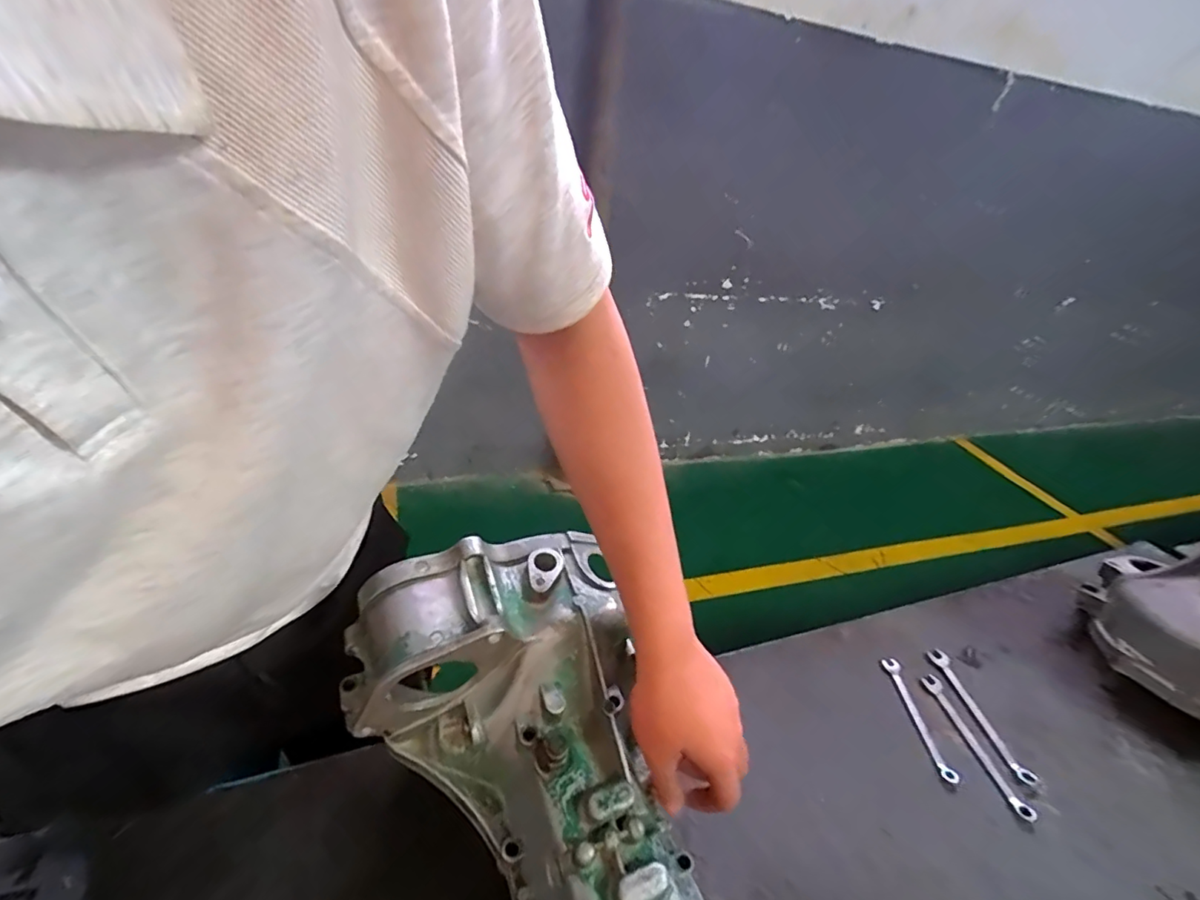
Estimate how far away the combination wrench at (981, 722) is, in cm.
68.1
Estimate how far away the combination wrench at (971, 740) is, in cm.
64.8
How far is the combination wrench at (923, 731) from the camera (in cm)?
66.5
